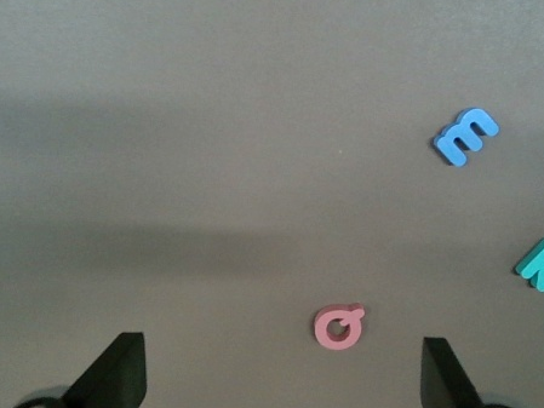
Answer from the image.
### Tell me the distance from the viewpoint to the pink letter at (339, 327). I need it in centimetres.
33.8

### How much distance lies between pixel (384, 378) and the pink letter at (339, 327), point to point in centimetres?
5.6

### Depth to pixel (384, 378), please. I need it in centimetres.
35.0

### Check: pixel (15, 394) nearer than 20 cm to camera?
no

### Need depth of pixel (93, 180) from the camera. I need it in centimetres.
31.2

### Give me the range from the camera to pixel (75, 212). I need it in centimetres.
31.9

### How far does the camera sit from pixel (258, 345) in centimetres?
34.5

### Pixel (72, 362) is how far from the camera in centimetres?
35.4

